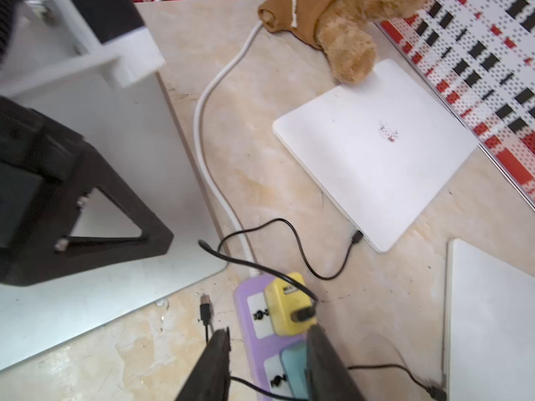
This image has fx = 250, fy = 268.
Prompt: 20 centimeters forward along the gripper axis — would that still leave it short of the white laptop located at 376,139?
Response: Yes.

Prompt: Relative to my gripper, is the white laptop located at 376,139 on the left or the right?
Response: right

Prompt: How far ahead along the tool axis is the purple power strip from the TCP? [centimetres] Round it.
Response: Looks like 8 centimeters.

